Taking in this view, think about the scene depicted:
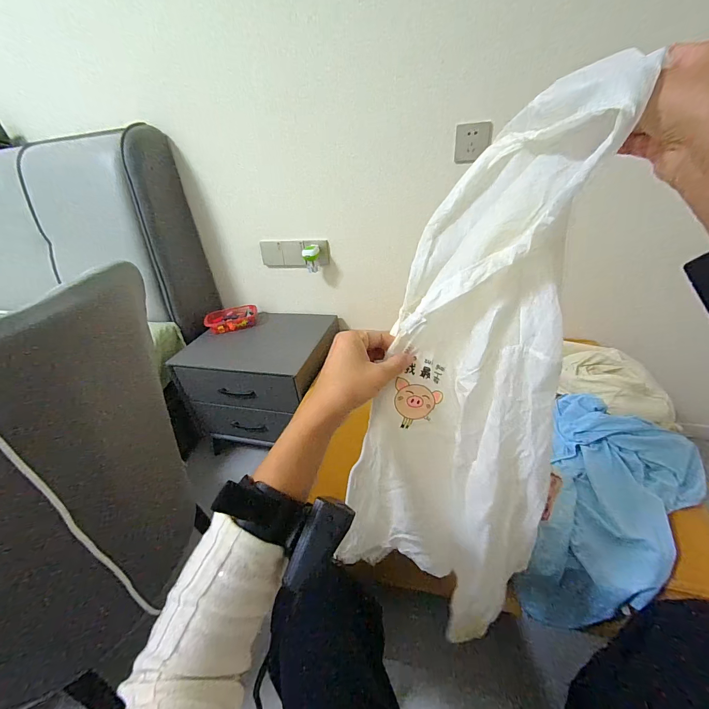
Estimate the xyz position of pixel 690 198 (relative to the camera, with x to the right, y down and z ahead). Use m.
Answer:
(0.227, -0.106, 0.224)

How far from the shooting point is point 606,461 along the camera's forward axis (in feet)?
2.120

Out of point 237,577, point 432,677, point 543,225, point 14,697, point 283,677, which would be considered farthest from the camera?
point 432,677

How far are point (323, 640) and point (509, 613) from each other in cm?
44.6

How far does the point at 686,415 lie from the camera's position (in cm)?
72.8

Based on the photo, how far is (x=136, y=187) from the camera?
986mm

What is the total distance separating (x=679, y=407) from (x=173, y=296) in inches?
56.33

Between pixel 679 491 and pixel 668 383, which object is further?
pixel 668 383

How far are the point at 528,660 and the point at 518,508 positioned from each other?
1.683ft

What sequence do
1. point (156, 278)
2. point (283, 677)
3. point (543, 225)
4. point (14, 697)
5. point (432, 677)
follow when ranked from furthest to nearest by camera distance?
point (156, 278) → point (432, 677) → point (14, 697) → point (283, 677) → point (543, 225)

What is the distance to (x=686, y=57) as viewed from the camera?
23.6cm

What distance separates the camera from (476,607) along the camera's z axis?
1.323ft

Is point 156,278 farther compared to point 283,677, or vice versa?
point 156,278

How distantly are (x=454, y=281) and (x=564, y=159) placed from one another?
5.03 inches

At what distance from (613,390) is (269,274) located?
118.3 centimetres

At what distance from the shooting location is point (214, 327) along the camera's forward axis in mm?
1224

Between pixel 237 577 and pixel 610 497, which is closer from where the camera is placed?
pixel 237 577

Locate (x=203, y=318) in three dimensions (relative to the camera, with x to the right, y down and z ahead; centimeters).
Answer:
(-55.0, -13.1, 120.8)

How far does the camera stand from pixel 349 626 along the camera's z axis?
1.548ft

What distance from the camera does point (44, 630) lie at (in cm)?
54.9

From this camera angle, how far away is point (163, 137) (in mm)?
1052

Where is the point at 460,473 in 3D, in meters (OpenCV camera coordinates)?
(0.118, 0.133, 0.368)

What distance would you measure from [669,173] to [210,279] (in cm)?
130.1
